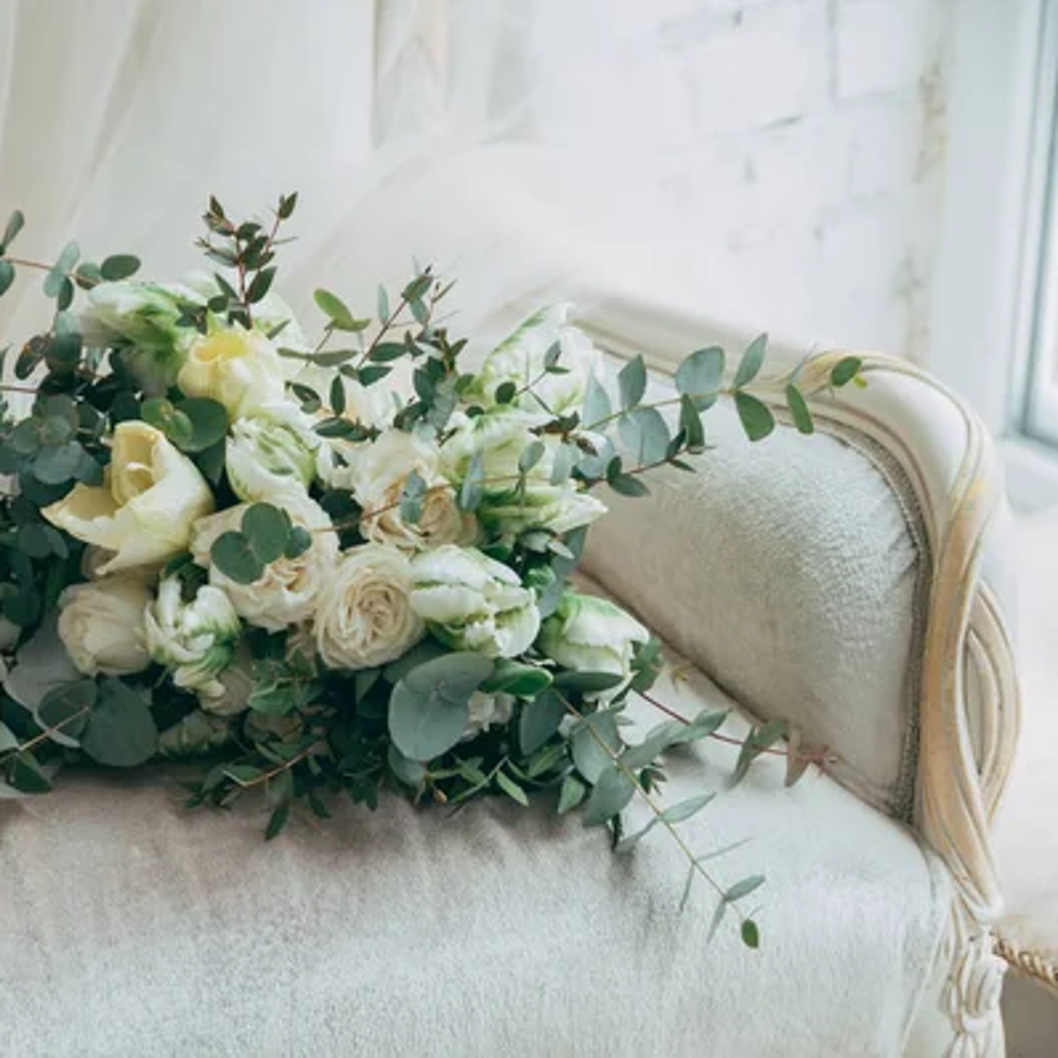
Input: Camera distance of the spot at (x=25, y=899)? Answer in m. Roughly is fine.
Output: 1.2 meters
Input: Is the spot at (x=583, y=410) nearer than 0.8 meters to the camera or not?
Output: no
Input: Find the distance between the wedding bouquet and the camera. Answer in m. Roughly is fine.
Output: 1.2 meters
